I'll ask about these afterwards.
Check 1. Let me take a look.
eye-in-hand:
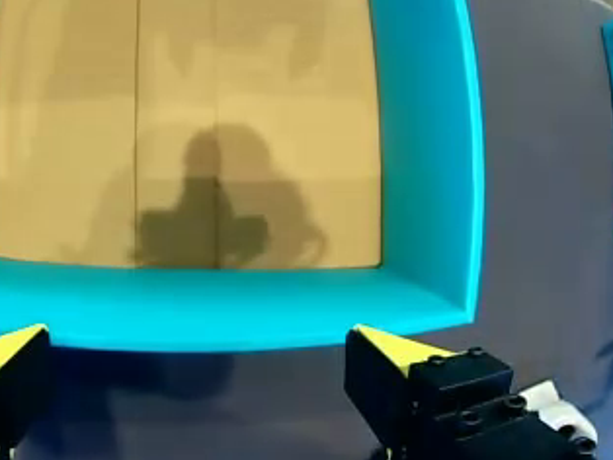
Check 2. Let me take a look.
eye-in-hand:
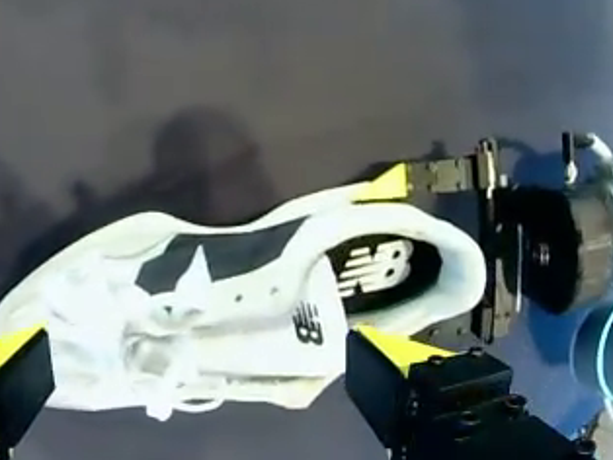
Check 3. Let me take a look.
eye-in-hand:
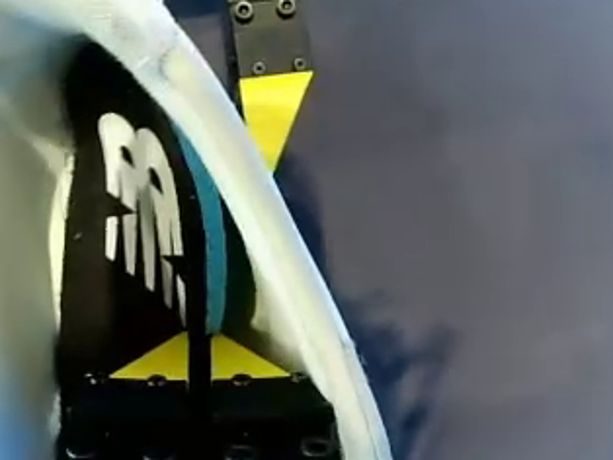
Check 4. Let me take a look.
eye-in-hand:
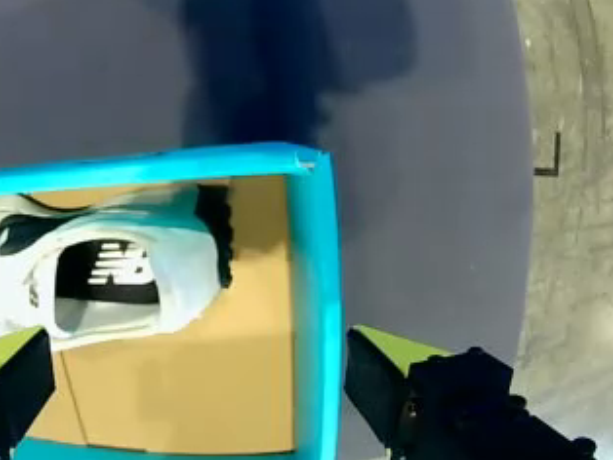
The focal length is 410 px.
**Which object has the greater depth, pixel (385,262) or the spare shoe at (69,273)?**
pixel (385,262)

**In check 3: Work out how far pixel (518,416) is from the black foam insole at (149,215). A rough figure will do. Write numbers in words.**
one hundred ninety-four millimetres

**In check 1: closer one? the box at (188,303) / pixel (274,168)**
the box at (188,303)

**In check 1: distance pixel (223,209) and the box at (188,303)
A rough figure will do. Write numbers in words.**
ninety-nine millimetres

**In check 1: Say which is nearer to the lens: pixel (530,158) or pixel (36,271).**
pixel (36,271)

